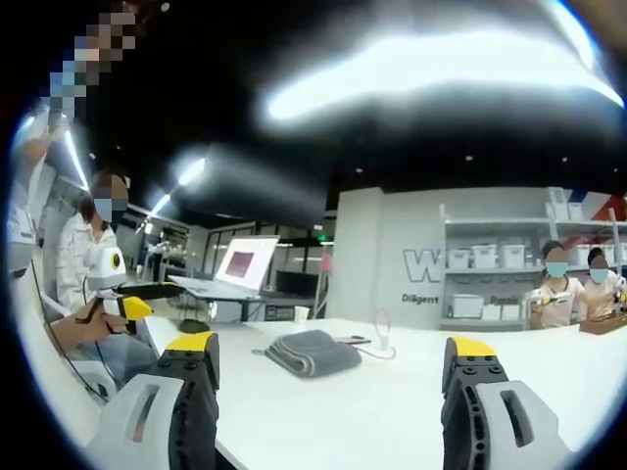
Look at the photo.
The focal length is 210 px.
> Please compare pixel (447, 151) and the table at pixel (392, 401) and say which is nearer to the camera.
table at pixel (392, 401)
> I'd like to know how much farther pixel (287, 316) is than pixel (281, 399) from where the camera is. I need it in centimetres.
233.0
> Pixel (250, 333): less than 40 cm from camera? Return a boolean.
False
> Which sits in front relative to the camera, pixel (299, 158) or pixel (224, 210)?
pixel (224, 210)
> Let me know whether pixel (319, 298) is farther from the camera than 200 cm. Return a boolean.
True
